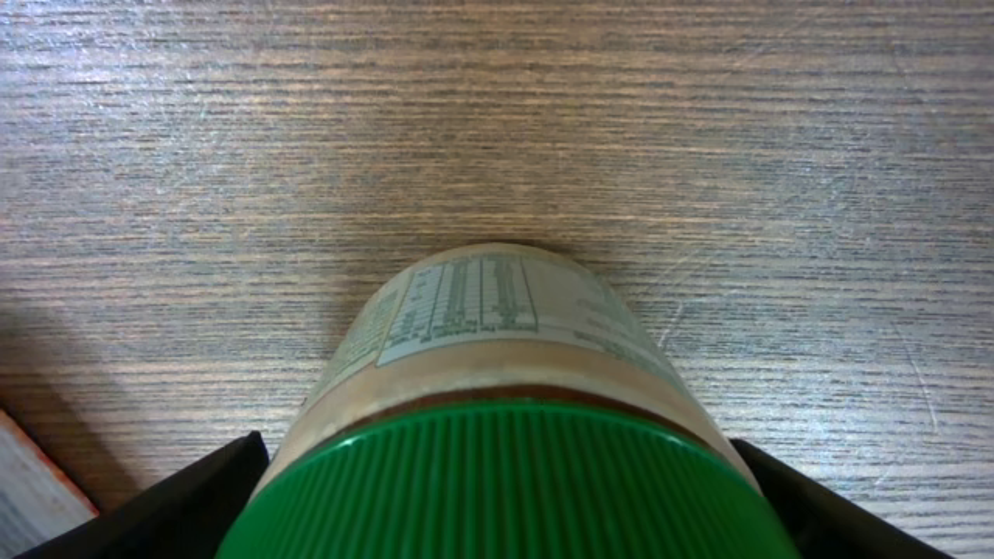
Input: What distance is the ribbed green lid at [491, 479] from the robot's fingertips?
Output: About 4.4 cm straight-line.
